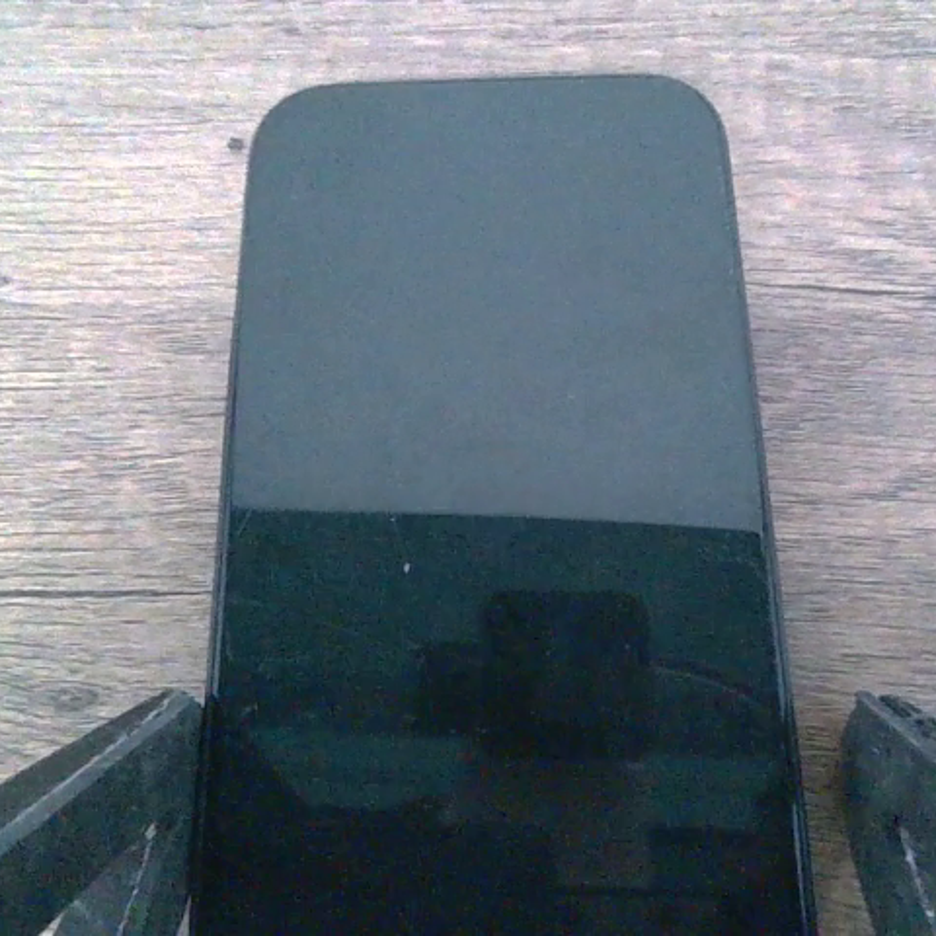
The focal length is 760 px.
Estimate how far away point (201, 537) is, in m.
0.106
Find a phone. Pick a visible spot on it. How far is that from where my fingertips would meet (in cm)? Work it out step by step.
Where the fingertips would meet: at (527, 742), depth: about 9.5 cm
Phone: at (500, 697), depth: about 8.8 cm
Forward = object depth - fingertip depth = 8.8 - 9.5 = -0.7 cm
Right of the fingertips: about -0.3 cm
Down from the fingertips: about -0.8 cm
Straight-line distance = sqrt(forward^2 + right^2 + down^2) = sqrt((-0.7)^2 + (-0.3)^2 + (-0.8)^2) = 1.1 cm
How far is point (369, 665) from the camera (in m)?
0.089
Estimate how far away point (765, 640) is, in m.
0.090
